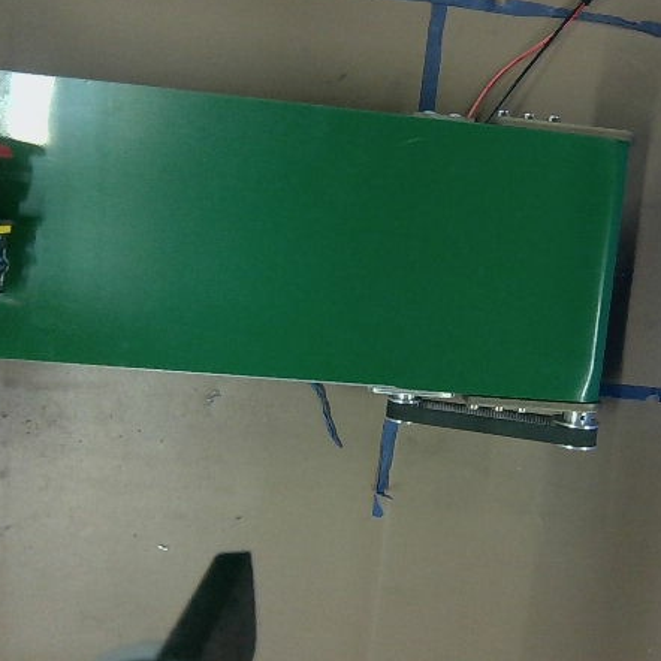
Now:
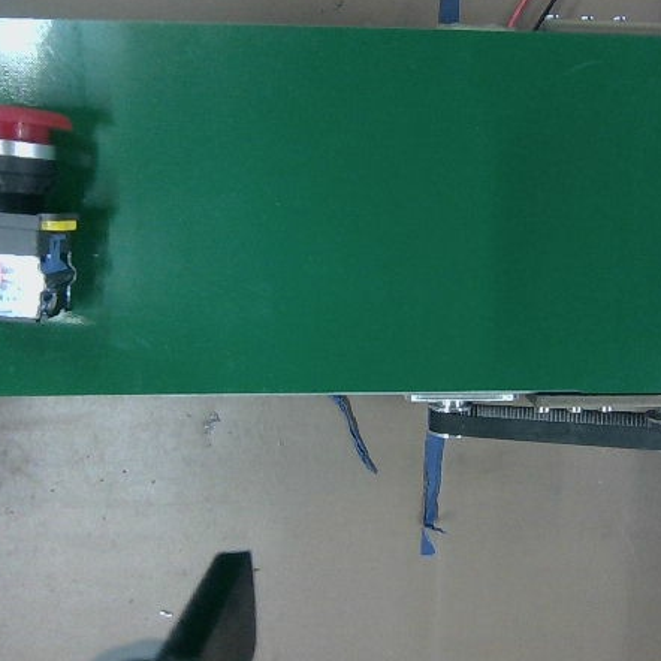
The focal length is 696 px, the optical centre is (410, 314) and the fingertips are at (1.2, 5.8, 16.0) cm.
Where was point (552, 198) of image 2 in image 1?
[487, 247]
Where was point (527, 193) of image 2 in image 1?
[468, 243]
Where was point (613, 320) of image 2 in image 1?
[530, 343]
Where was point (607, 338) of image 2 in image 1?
[525, 356]
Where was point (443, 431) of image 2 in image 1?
[397, 418]
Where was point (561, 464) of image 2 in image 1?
[489, 451]
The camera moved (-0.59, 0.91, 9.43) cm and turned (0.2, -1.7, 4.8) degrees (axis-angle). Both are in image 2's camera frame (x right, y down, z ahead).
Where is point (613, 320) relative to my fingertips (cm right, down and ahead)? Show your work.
Match in image 1: (530, 343)
Lens distortion: small
With the camera's turn undone = (530, 343) rotated by (-0.2, 1.7, -4.8) degrees = (553, 335)
Parallax in x = 553 − 613 = -60 px
Pixels from centre = 553 − 410 = 143 px
Depth = (focal length × move right − pixels from centre × move ahead) / parallax = (696 × (-0.59) − 143 × 9.43) / (-60) = (-410.64 − 1348.49) / (-60) = -1759.13 / (-60) = 29.3 cm
Right of the camera = (x − centre x) × depth / focal length = (613 − 410) × 29.3 / 696 = 8.5 cm
Down from the camera = (y − centre y) × depth / focal length = (320 − 314) × 29.3 / 696 = 0.3 cm
Offset = (right, down, depth) − fingertips = (8.5, 0.3, 29.3) − (1.2, 5.8, 16.0) = (7.3, -5.5, 13.3) cm
Between the fingers? no
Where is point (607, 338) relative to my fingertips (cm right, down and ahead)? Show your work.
Match in image 1: (525, 356)
Lens distortion: small
With the camera's turn undone = (525, 356) rotated by (-0.2, 1.7, -4.8) degrees = (550, 348)
Parallax in x = 550 − 607 = -57 px
Pixels from centre = 550 − 410 = 140 px
Depth = (focal length × move right − pixels from centre × move ahead) / parallax = (696 × (-0.59) − 140 × 9.43) / (-57) = (-410.64 − 1320.2) / (-57) = -1730.84 / (-57) = 30.4 cm
Right of the camera = (x − centre x) × depth / focal length = (607 − 410) × 30.4 / 696 = 8.6 cm
Down from the camera = (y − centre y) × depth / focal length = (338 − 314) × 30.4 / 696 = 1.0 cm
Offset = (right, down, depth) − fingertips = (8.6, 1.0, 30.4) − (1.2, 5.8, 16.0) = (7.4, -4.8, 14.4) cm
Between the fingers? no
